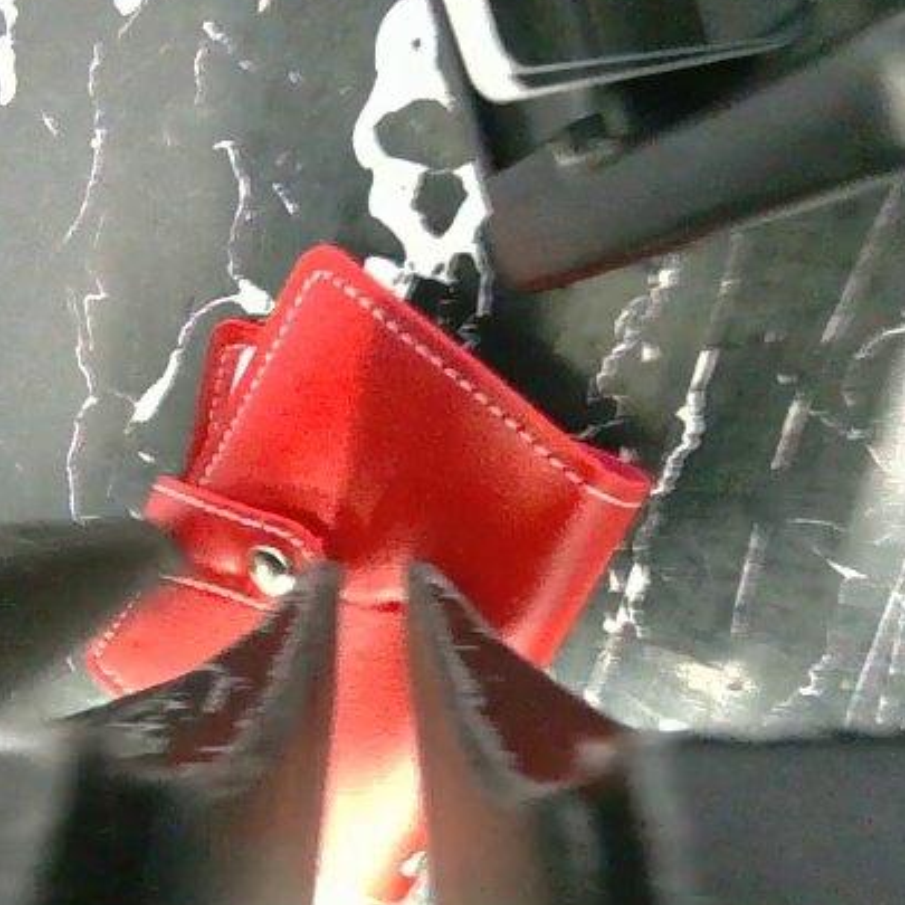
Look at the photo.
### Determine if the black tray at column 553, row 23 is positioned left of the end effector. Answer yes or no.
no

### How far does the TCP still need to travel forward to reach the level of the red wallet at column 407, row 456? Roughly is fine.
It's 1 cm.

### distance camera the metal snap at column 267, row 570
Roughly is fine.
Maybe 15 cm.

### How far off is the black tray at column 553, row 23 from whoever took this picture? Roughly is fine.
It's roughly 8 cm from the lens.

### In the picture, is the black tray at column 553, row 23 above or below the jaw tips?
The black tray at column 553, row 23 appears above the jaw tips in the picture.

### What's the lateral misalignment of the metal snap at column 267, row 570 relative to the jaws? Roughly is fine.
2 cm to the left, more or less.

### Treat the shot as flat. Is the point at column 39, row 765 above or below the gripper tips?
The point at column 39, row 765 appears below the gripper tips in the shot.

